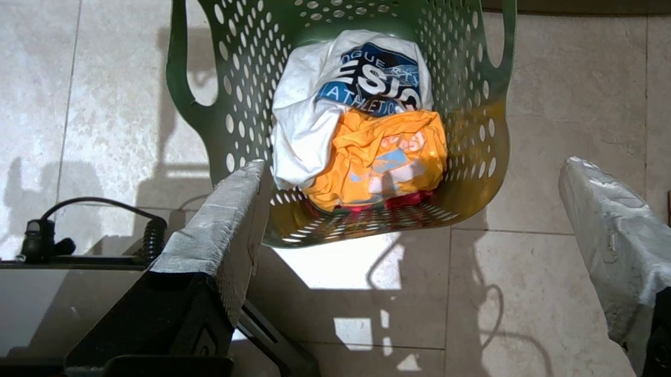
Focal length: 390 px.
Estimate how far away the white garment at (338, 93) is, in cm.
53.2
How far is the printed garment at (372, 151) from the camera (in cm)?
53.0
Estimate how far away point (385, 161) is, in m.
0.511
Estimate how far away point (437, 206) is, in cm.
50.2
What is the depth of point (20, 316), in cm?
39.6
